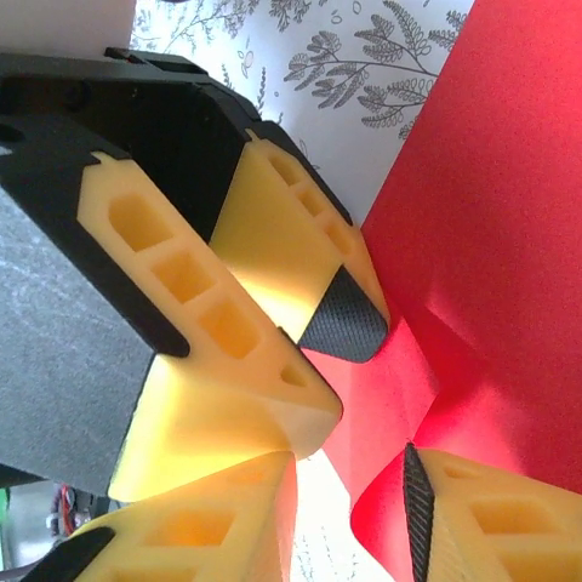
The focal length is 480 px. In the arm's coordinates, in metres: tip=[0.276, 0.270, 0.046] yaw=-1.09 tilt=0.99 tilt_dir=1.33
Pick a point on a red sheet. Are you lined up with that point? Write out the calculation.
Red sheet: at (547, 229)
Going straight down, the gripper lands at: (460, 447)
Offset right in the picture ≈ 0.026 m
Offset up in the picture ≈ 0.048 m
Picture right, in the arm's axes = (cos(yaw), sin(yaw)) = (cos(-1.09), sin(-1.09)) = (0.462, -0.887)
Picture up, in the arm's axes = (-sin(yaw), cos(yaw)) = (0.887, 0.462)
Move = offset right * picture right + offset up * picture up = 0.026 * (0.462, -0.887) + 0.048 * (0.887, 0.462) = (0.055, -0.001) m
New position = tip + move = (0.276, 0.270) + (0.055, -0.001) = (0.331, 0.269) m
Length of the move = sqrt(0.055^2 + (-0.001)^2) = 0.055 m
Lined up (within 0.02 m)? 0.055 >= 0.02, so no
